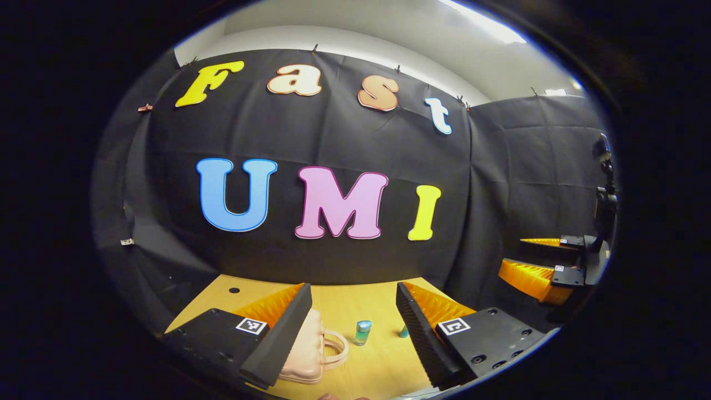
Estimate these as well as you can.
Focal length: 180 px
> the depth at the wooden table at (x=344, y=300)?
The wooden table at (x=344, y=300) is at a depth of 26.7 in.
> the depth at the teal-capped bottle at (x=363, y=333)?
The teal-capped bottle at (x=363, y=333) is at a depth of 14.4 in.
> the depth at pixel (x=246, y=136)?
Pixel (x=246, y=136) is at a depth of 21.8 in.
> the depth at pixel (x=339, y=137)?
Pixel (x=339, y=137) is at a depth of 25.8 in.
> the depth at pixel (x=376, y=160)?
Pixel (x=376, y=160) is at a depth of 27.6 in.
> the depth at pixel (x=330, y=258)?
Pixel (x=330, y=258) is at a depth of 28.8 in.
